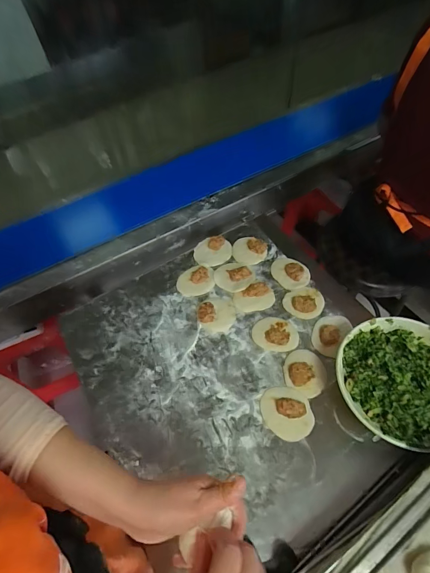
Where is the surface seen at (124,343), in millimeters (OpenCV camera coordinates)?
(-201, 126, 702)

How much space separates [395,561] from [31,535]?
1.381 feet

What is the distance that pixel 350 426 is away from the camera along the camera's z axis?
580 mm

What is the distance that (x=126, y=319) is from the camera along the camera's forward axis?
2.401 feet

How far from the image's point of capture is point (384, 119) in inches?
30.71

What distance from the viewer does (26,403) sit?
1.160ft

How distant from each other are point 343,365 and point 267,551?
319 mm

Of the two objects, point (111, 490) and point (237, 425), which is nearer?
point (111, 490)

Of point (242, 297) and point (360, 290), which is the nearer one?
point (242, 297)

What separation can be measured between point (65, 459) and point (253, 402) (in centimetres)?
37.3

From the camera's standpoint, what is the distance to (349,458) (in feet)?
1.83

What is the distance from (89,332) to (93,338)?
19mm

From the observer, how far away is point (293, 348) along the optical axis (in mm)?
665

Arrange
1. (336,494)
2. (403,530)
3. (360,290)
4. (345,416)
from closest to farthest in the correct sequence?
1. (403,530)
2. (336,494)
3. (345,416)
4. (360,290)

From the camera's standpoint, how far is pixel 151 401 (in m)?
0.63

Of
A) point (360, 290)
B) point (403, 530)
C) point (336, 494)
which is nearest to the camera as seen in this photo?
point (403, 530)

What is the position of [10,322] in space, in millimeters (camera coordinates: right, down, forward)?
(-492, 87, 762)

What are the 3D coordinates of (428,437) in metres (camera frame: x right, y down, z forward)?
(0.338, 0.239, 0.502)

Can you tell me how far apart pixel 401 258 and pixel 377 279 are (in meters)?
0.11

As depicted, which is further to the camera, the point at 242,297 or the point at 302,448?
the point at 242,297

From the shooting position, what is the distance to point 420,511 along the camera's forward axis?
42.2cm

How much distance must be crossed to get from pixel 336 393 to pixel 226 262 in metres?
0.39

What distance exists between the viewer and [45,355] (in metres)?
1.18
